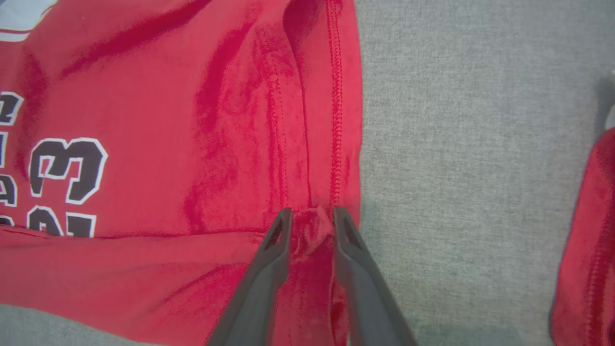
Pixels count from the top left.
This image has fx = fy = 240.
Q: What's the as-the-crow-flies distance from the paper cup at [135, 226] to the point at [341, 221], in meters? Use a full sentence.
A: I can't answer that: there isn't a paper cup in the photo.
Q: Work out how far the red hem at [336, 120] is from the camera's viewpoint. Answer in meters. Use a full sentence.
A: Measured from the camera, the red hem at [336, 120] is 0.124 meters away.
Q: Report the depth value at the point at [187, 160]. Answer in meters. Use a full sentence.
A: The camera is separated from the point at [187, 160] by 0.132 meters.
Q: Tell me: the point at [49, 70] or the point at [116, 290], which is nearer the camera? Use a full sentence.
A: Of the point at [49, 70] and the point at [116, 290], the one in front from the camera's view is the point at [116, 290].
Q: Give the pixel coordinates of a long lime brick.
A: I can't find the long lime brick in this picture.
